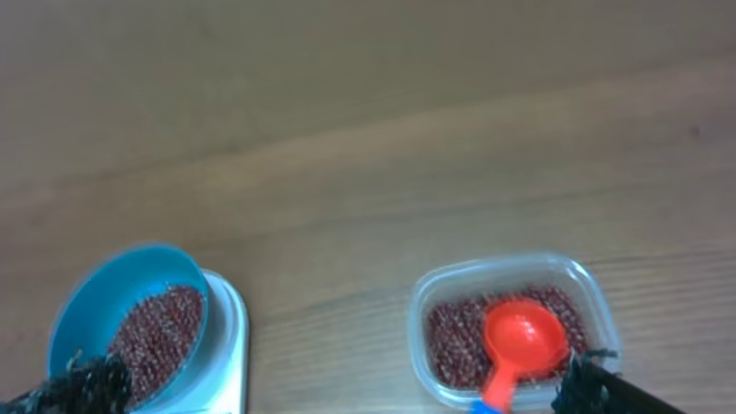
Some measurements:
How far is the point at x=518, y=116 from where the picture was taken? 575 mm
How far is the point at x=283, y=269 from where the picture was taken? 521 mm
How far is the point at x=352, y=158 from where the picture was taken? 594 mm
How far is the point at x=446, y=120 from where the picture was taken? 596 mm
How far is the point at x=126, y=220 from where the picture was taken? 619 mm
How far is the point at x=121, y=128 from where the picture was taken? 605 mm
